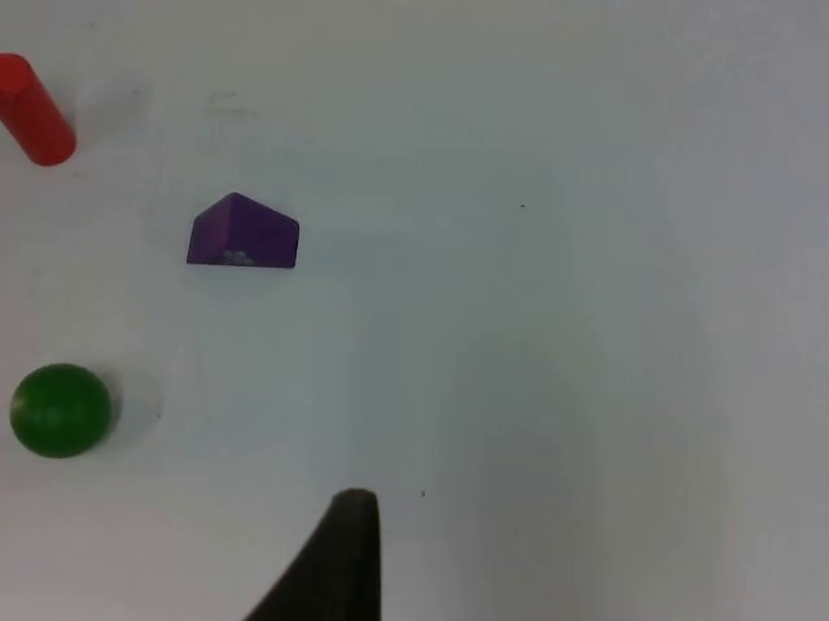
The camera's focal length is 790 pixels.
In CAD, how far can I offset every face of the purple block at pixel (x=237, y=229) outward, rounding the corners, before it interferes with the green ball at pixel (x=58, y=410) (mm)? 81 mm
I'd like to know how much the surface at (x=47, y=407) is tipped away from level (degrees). 15 deg
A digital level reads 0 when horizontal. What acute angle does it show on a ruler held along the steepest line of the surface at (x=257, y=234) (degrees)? 49 deg
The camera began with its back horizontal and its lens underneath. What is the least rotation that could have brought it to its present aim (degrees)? 25 deg
